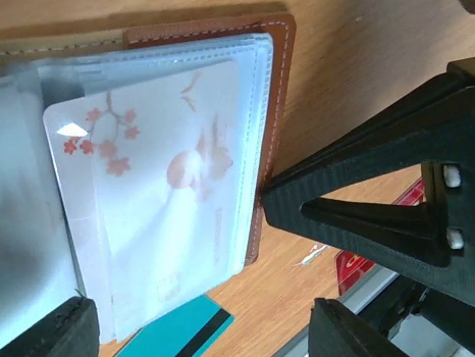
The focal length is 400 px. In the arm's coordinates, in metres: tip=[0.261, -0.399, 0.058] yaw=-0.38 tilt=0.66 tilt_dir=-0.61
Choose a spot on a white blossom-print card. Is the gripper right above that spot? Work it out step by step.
White blossom-print card: pixel (148, 152)
Spot straight below the gripper: (136, 241)
Error right in the picture ≈ 0.007 m
Error up in the picture ≈ 0.029 m
Picture right, in the arm's axes = (cos(yaw), sin(yaw)) = (cos(-0.38), sin(-0.38)) = (0.929, -0.371)
Picture up, in the arm's axes = (-sin(yaw), cos(yaw)) = (0.371, 0.929)
Move = error right × picture right + error up × picture up = 0.007 × (0.929, -0.371) + 0.029 × (0.371, 0.929) = (0.017, 0.024) m
Goal = tip + move = (0.261, -0.399) + (0.017, 0.024) = (0.278, -0.375) m
Distance to move = √(0.017² + 0.024²) = 0.029 m
Lined up (within 0.02 m)? 0.029 ≥ 0.02, so no
